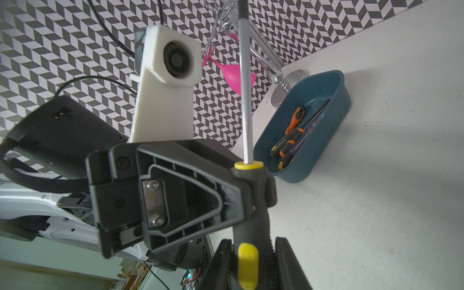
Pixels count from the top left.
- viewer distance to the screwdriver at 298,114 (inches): 16.0
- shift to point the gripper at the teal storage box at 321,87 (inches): right by 7.2 / up by 1.7
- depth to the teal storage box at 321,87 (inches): 15.3
